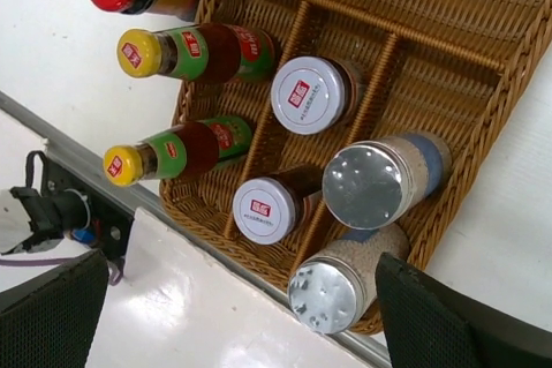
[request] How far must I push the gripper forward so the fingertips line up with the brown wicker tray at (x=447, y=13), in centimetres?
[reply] Close to 28.9 centimetres.
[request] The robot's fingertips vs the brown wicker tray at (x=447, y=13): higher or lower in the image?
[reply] The robot's fingertips are lower in the image.
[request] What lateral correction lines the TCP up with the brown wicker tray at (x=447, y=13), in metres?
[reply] About 0.164 metres right, I think.
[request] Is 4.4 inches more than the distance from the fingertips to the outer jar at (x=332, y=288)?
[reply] no
